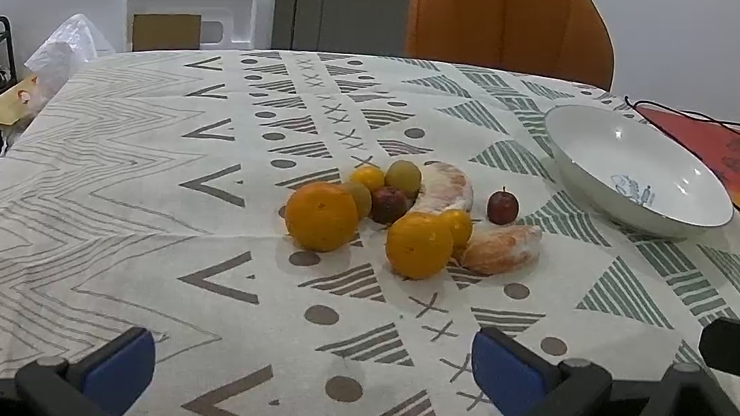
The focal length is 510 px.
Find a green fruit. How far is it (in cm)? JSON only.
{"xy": [402, 174], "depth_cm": 35.8}
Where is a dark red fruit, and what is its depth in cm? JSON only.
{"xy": [500, 204], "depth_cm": 34.4}
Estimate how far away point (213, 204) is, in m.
0.327
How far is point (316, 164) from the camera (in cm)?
37.4
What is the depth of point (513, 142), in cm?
44.7
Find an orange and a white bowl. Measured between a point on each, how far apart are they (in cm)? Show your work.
Orange: pixel (319, 214), depth ≈ 29.1 cm
White bowl: pixel (633, 171), depth ≈ 44.0 cm
Offset in the image plane ≈ 32.2 cm
Depth offset = 44.0 - 29.1 = 14.9 cm
Total distance = sqrt(offset in the image plane^2 + depth offset^2) = sqrt(32.2^2 + 14.9^2) = 35.5 cm
